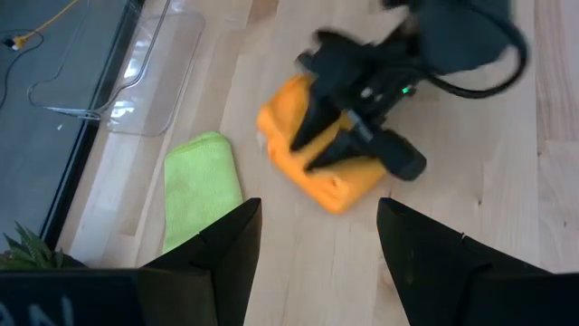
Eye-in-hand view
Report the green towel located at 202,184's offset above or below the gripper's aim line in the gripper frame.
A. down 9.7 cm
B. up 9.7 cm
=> A
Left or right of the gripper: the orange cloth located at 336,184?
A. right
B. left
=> A
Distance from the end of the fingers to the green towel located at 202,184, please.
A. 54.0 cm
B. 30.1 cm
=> B
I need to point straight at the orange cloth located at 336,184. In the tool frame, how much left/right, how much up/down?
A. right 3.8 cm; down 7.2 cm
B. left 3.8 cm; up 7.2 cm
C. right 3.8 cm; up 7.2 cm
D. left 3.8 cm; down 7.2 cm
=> A
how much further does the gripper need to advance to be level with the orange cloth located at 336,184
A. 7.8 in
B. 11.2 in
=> A
